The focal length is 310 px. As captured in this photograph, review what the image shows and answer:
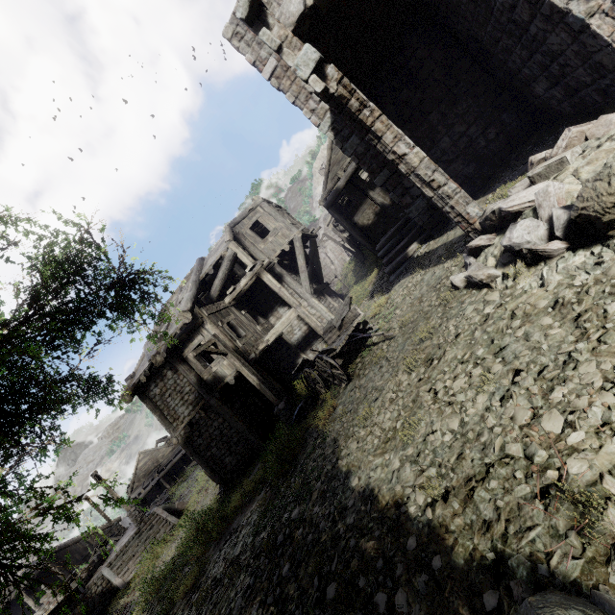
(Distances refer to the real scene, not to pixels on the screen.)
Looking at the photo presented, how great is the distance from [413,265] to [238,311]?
8.71m

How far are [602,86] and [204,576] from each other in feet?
45.6

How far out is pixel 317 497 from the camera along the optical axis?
5.61 metres

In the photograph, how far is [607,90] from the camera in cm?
571

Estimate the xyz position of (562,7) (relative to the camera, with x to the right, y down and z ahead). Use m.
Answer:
(4.09, -4.81, 4.93)

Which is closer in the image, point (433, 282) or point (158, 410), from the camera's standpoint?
point (433, 282)

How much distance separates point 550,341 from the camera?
11.4 feet

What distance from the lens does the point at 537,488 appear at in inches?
99.5

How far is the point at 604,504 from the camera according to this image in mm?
2061

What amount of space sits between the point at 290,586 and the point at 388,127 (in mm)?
8383

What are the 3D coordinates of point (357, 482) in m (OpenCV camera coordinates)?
(0.78, 2.73, 4.78)

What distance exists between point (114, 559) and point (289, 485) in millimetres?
19338

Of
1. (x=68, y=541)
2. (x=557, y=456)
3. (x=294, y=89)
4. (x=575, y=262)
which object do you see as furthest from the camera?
(x=68, y=541)

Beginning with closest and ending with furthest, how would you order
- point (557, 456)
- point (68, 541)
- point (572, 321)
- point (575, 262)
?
point (557, 456) < point (572, 321) < point (575, 262) < point (68, 541)

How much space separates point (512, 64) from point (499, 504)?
988 centimetres

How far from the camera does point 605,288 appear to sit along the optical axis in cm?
330

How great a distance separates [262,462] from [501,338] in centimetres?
946

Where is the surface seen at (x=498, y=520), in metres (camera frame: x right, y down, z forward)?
(1.63, 1.82, 2.63)

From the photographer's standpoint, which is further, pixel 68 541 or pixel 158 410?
pixel 68 541

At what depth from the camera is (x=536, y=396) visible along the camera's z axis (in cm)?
310

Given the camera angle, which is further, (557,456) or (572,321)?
(572,321)

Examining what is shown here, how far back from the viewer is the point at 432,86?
990cm

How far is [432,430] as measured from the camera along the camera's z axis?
4.13 metres
